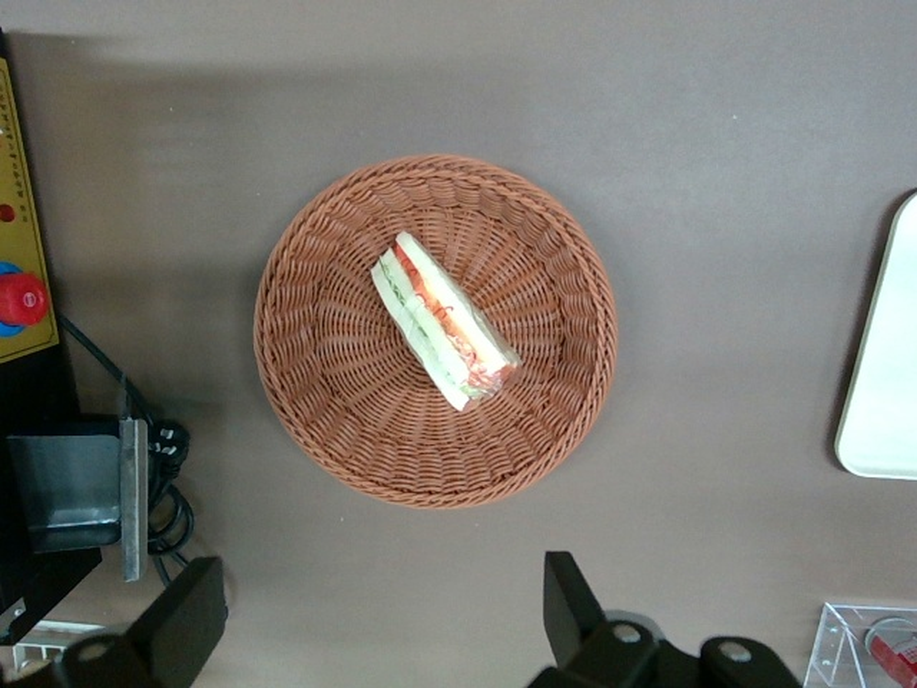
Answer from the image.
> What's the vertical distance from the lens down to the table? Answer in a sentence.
The camera is 49.3 centimetres above the table.
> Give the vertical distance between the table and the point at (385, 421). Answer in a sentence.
The point at (385, 421) is 2.3 centimetres above the table.
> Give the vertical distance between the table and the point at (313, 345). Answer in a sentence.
Measured up from the table, the point at (313, 345) is at 2.4 centimetres.
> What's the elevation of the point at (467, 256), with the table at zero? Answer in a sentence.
Measured up from the table, the point at (467, 256) is at 1.6 centimetres.
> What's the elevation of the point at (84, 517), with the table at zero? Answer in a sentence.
Measured up from the table, the point at (84, 517) is at 7.8 centimetres.
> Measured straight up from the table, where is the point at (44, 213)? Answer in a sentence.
The point at (44, 213) is 0.0 centimetres above the table.
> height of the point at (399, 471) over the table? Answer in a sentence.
The point at (399, 471) is 4.3 centimetres above the table.
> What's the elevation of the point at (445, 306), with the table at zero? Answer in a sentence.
Relative to the table, the height of the point at (445, 306) is 9.6 centimetres.
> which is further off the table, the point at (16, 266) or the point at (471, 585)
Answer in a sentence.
Of the point at (16, 266) and the point at (471, 585), the point at (16, 266) is higher.
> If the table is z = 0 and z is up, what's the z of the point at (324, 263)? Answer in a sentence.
Relative to the table, the height of the point at (324, 263) is 3.0 centimetres.
